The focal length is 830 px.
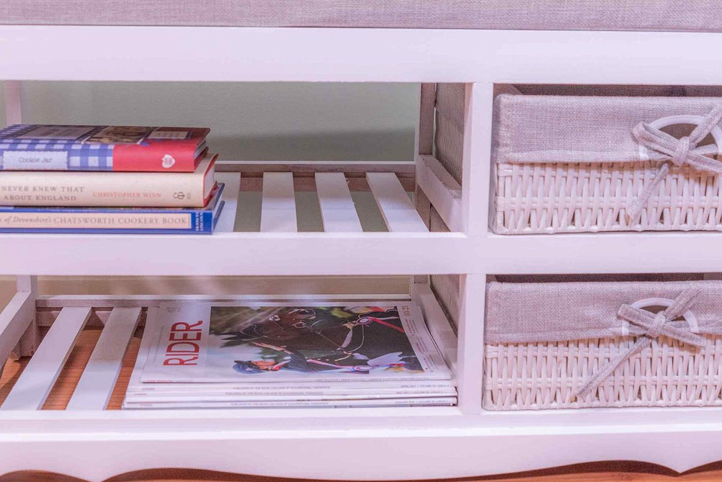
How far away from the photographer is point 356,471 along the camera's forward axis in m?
0.94

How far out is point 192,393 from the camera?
95cm

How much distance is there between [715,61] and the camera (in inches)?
33.8

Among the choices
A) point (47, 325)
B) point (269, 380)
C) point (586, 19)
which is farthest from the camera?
point (47, 325)

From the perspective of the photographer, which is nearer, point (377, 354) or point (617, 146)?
point (617, 146)

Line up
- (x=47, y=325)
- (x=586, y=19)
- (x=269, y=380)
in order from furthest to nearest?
(x=47, y=325), (x=269, y=380), (x=586, y=19)

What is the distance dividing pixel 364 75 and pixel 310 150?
565mm

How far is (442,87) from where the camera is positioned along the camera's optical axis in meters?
1.21

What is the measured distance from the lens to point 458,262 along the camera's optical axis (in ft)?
2.92

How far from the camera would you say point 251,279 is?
1.42 m

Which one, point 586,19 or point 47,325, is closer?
point 586,19

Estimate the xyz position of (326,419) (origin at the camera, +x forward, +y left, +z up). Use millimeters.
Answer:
(926, 38, -198)

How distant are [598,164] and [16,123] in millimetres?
800

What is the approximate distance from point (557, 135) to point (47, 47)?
0.52 m

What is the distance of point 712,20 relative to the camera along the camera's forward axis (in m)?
0.84

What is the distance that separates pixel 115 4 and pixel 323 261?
13.0 inches

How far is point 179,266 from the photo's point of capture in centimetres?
87

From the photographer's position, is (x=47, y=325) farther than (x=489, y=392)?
Yes

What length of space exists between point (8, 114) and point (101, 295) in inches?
12.4

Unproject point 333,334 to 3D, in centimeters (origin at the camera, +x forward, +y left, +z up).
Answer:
(115, 4, -13)

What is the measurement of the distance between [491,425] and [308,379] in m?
0.22

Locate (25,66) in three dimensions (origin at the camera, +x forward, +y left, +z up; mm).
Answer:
(817, 332, 172)

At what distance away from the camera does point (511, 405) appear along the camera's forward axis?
943 mm
